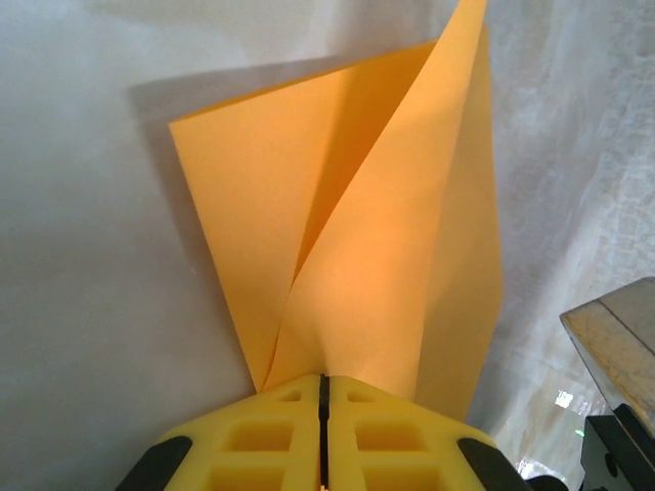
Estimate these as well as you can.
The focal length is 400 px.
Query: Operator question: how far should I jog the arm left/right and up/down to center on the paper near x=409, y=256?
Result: You'd go 0.022 metres to the right and 0.024 metres up.
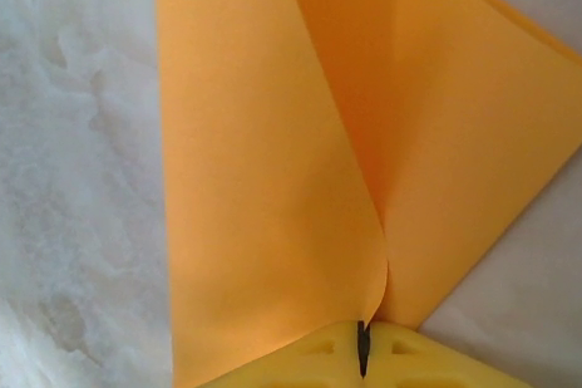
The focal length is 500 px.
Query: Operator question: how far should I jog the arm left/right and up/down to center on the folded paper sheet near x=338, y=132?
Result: You'd go 0.005 metres to the left and 0.040 metres up.
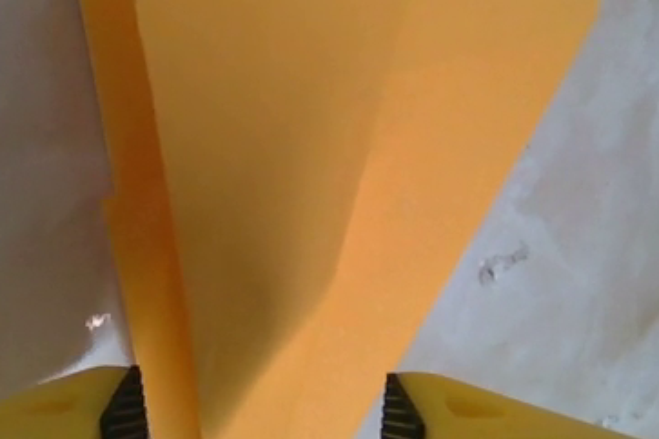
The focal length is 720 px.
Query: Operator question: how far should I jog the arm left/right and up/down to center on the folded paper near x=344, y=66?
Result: You'd go 0.012 metres to the right and 0.035 metres up.
